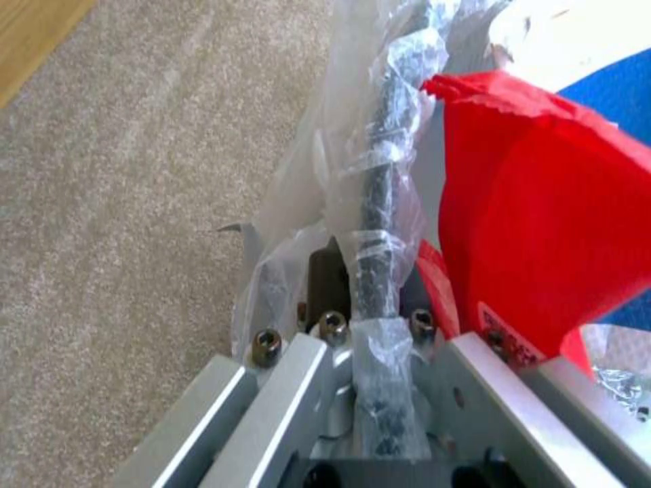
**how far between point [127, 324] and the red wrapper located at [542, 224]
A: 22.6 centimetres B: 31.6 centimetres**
B

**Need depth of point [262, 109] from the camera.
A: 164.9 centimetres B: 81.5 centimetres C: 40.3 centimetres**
C

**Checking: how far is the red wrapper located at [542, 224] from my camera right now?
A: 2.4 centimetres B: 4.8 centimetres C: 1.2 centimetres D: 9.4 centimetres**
D

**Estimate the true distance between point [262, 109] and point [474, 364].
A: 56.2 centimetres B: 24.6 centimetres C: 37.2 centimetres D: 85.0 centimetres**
C

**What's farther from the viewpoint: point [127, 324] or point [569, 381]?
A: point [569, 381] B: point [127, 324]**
B

